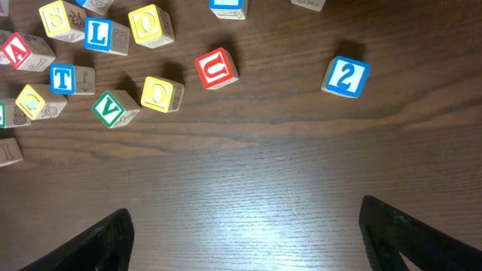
To move the view from the yellow cube at pixel [151, 25] over to the yellow block at pixel [31, 102], should the frame pan left or right?
Answer: left
In a horizontally flipped copy of this image, which side of the yellow block at pixel [31, 102] would the yellow cube at pixel [151, 25] be on, right or left?
Answer: left
